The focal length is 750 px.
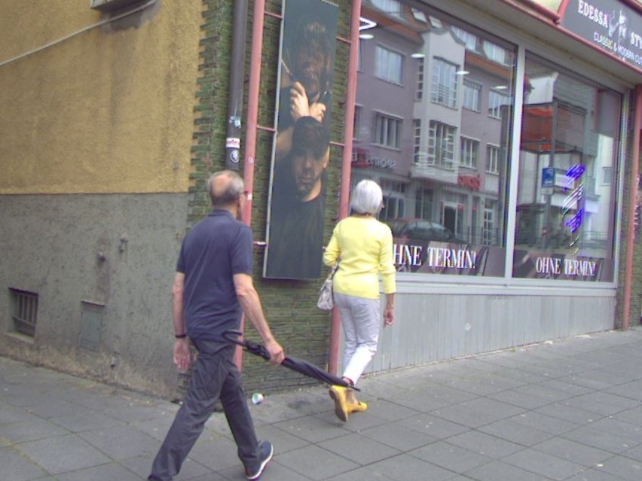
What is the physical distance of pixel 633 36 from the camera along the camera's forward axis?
31.2 ft

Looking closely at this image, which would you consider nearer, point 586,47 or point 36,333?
point 36,333

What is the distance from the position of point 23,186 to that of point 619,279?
7.62 m

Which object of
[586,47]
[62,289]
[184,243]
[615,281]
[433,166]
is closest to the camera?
[184,243]

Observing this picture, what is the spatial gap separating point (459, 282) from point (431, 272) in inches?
19.2

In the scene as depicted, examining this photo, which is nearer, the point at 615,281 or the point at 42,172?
the point at 42,172

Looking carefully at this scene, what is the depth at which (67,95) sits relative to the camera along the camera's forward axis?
22.0 ft

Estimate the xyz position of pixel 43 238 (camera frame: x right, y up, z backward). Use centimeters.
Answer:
(-267, 1, -689)

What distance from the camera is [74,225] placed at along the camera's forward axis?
652cm

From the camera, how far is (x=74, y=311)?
21.1 feet

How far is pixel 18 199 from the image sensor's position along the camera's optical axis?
7.29m

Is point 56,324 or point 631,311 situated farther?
point 631,311

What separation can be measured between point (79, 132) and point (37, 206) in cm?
97

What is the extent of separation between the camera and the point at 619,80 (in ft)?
33.9

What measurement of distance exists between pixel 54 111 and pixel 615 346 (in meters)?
6.50

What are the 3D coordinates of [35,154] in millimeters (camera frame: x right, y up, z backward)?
(-2830, 822, -7098)

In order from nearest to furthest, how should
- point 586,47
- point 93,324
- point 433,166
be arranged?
point 93,324, point 586,47, point 433,166

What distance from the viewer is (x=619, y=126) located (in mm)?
10672

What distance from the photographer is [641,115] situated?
10.5 m

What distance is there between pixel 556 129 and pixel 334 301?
7783mm

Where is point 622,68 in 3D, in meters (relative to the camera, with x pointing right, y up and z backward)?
(3.75, 2.10, -10.05)

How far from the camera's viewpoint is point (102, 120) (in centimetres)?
628

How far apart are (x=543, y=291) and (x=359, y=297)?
170 inches
